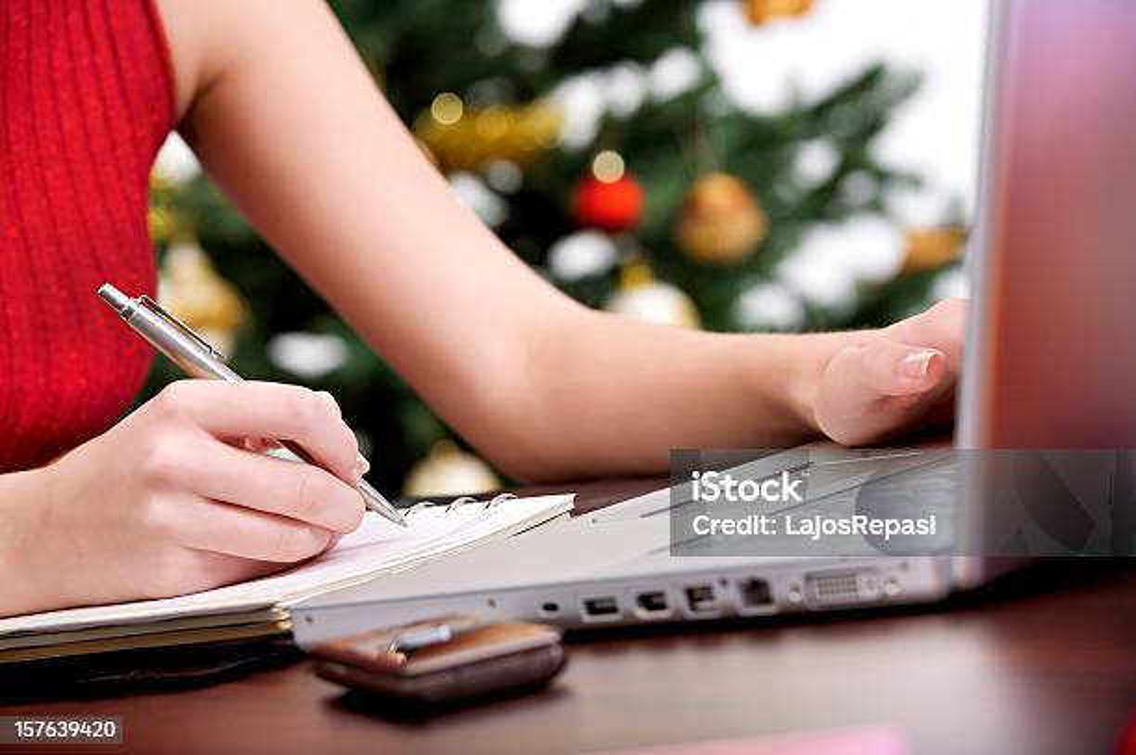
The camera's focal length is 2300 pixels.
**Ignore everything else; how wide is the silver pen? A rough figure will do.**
9 mm

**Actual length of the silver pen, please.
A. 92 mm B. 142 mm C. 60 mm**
B

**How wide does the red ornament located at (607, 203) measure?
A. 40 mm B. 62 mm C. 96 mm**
B

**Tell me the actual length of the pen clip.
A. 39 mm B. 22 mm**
A

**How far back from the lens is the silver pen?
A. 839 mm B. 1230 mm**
A

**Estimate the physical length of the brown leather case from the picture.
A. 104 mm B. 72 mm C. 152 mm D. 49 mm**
B

